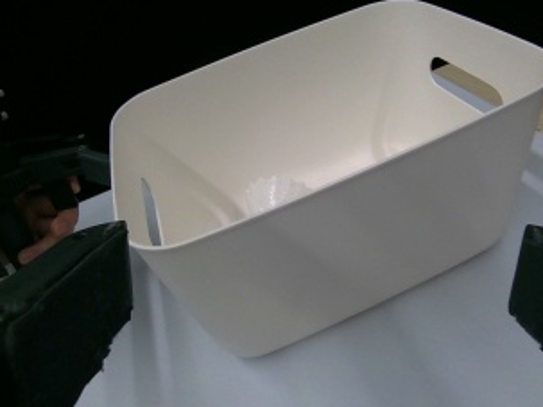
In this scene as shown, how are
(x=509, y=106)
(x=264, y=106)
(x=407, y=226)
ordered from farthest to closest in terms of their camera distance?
(x=264, y=106) → (x=407, y=226) → (x=509, y=106)

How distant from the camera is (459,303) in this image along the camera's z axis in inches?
10.88

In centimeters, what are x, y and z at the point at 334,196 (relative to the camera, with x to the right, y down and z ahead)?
(3.1, -0.3, 18.9)

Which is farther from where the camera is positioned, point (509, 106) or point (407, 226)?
point (407, 226)

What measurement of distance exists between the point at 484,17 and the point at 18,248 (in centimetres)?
133.5

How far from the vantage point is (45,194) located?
0.336 meters

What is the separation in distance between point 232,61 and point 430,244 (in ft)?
0.681

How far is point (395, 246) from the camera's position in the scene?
0.237 m

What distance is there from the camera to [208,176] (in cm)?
37.2

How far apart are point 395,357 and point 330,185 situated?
0.150m

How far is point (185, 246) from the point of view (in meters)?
0.180

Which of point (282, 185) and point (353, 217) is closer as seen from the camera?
point (353, 217)

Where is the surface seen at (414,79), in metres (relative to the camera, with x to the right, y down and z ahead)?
(0.130, -0.112, 0.350)

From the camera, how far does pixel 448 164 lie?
8.01 inches

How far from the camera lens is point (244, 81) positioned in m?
0.331

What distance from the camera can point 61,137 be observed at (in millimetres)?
312

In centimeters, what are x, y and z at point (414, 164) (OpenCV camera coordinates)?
(7.2, -2.0, 19.4)

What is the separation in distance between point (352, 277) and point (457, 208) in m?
0.077

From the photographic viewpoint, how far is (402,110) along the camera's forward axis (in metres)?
0.378

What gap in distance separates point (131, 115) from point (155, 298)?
0.161m

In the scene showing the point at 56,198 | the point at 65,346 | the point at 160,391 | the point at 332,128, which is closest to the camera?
the point at 65,346

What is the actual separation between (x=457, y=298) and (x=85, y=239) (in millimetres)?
273

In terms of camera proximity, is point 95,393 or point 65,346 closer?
point 65,346
